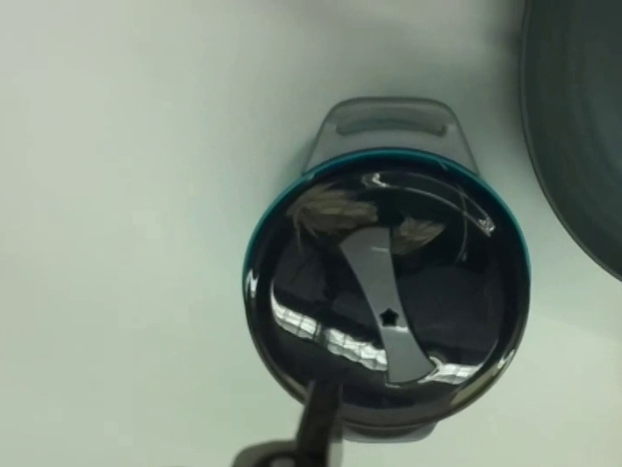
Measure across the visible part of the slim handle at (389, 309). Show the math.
Actual size ≈ 6.6 cm
Edge pixels: (361, 229), (415, 381)
Apparent size = √((415 − 361)² + (381 − 229)²) = 161 px
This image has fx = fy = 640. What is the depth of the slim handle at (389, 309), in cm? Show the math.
Depth = focal length × actual size / apparent size = 640 × 6.6 / 161 = 26.2 cm
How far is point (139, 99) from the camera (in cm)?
29.4
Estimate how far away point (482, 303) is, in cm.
25.3
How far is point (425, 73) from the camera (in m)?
0.295
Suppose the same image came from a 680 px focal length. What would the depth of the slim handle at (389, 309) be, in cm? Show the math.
Depth = focal length × actual size / apparent size = 680 × 6.6 / 161 = 27.9 cm
